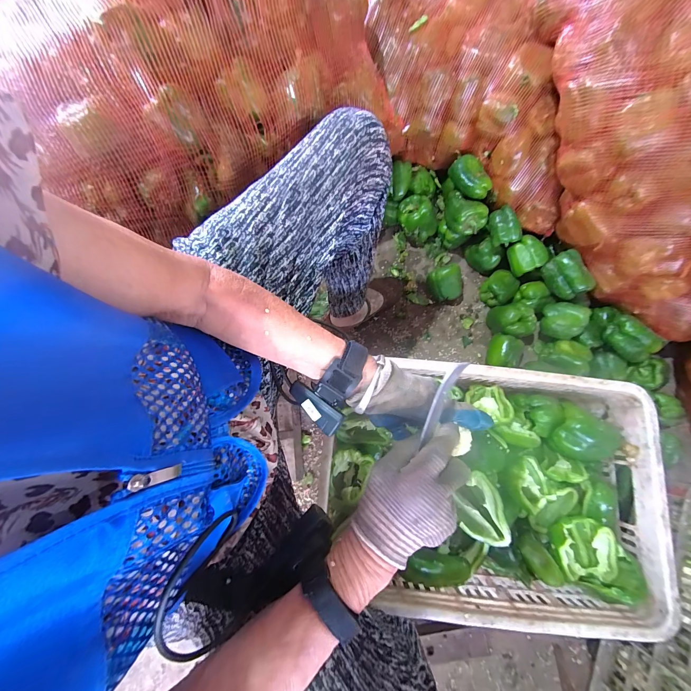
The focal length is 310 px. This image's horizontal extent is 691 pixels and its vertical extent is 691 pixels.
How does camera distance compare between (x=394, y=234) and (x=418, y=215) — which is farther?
(x=394, y=234)

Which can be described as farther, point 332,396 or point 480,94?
point 480,94

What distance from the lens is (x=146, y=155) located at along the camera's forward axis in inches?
18.64

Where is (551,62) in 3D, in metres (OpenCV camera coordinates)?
(0.398, -0.546, 0.589)

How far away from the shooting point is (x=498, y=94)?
646mm

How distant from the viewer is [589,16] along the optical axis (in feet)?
1.716

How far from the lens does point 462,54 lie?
26.36 inches

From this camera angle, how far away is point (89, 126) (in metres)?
0.438

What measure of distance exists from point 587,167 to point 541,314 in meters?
0.310

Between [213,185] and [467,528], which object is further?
[213,185]

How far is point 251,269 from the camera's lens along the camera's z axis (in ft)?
1.252

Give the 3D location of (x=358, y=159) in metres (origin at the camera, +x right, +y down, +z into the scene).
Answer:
(0.016, -0.233, 0.384)

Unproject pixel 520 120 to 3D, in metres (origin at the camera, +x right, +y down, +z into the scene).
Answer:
(0.378, -0.487, 0.661)

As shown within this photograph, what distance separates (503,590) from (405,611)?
191 millimetres

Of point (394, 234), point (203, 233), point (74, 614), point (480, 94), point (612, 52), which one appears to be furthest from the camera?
point (394, 234)

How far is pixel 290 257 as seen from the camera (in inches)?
15.32

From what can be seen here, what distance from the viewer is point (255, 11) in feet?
1.588

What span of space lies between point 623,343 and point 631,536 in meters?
0.408

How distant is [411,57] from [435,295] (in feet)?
1.755

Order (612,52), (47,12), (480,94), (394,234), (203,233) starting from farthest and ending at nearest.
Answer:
1. (394,234)
2. (480,94)
3. (612,52)
4. (47,12)
5. (203,233)

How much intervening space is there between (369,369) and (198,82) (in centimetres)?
53.7

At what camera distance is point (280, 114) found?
0.515 meters

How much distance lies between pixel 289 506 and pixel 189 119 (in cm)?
55.9
